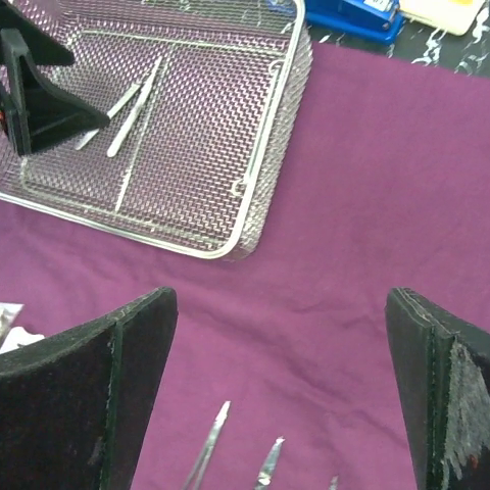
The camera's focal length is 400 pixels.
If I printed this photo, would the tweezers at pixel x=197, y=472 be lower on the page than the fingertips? Yes
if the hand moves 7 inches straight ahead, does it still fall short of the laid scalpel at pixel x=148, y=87 Yes
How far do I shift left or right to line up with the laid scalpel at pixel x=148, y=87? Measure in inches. 6.3 left
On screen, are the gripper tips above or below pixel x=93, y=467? Above
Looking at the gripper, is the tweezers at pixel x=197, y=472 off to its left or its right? left
